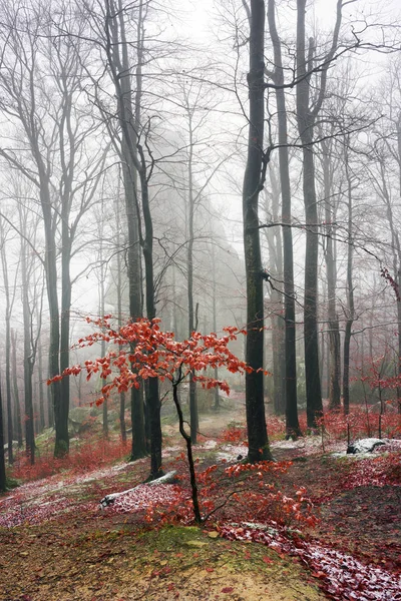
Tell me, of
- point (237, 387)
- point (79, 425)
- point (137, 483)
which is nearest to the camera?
point (137, 483)

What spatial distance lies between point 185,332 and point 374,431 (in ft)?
68.5

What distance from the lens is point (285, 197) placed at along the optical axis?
39.4 ft

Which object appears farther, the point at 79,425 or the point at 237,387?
the point at 237,387

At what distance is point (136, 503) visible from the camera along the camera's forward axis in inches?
241

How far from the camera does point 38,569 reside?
3.82 metres

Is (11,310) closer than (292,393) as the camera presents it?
No

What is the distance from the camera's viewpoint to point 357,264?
16969mm

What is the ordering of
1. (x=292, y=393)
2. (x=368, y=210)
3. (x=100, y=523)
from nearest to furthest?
1. (x=100, y=523)
2. (x=292, y=393)
3. (x=368, y=210)

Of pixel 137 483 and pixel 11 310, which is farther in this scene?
pixel 11 310

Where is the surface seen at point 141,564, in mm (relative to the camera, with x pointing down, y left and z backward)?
(2358, 523, -3373)

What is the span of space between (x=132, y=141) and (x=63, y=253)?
19.9 ft

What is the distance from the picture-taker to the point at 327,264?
58.5 feet

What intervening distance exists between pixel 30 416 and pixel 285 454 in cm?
1187

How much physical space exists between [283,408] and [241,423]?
231 centimetres

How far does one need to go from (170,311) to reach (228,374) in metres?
9.07

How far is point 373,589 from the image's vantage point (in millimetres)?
3119

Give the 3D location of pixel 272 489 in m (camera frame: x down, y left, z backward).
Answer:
(3.06, -1.16, -6.12)

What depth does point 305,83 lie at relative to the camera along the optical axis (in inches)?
445

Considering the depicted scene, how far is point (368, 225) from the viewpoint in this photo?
49.7ft

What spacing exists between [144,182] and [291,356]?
264 inches

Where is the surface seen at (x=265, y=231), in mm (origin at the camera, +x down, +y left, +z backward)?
(-4211, -3965, -23172)

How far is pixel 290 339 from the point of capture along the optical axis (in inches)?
454
